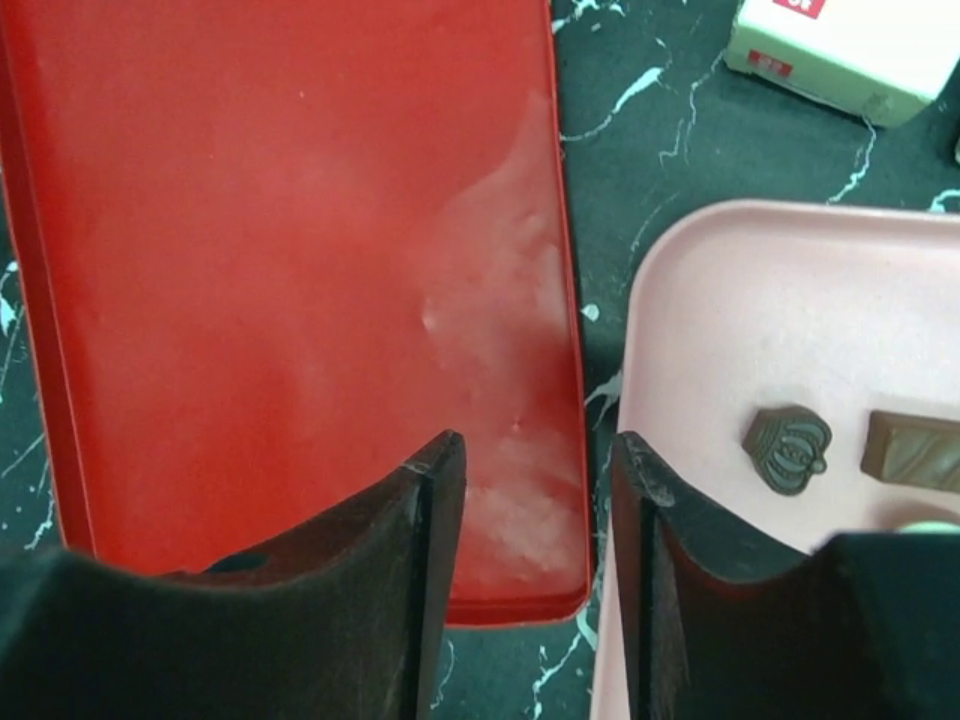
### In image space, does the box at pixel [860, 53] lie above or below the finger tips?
above

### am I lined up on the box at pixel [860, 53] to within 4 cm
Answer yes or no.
no

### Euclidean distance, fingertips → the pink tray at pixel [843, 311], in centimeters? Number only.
11.2

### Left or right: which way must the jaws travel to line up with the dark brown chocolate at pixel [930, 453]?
right

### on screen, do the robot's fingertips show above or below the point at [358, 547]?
above

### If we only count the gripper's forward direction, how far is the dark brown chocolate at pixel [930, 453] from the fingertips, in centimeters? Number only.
1.8

